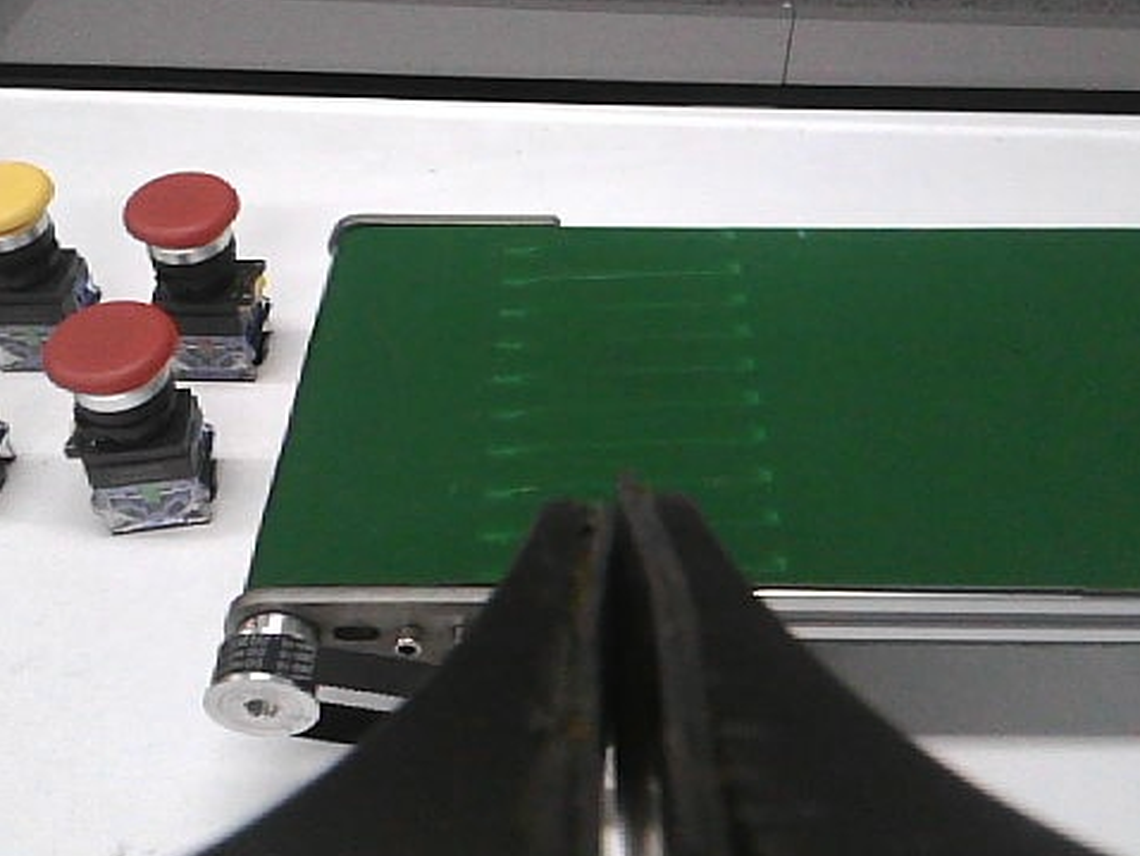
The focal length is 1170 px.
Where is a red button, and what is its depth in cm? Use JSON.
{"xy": [184, 211], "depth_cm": 40.2}
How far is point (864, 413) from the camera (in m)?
0.346
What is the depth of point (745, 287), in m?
0.388
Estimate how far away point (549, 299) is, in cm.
38.3
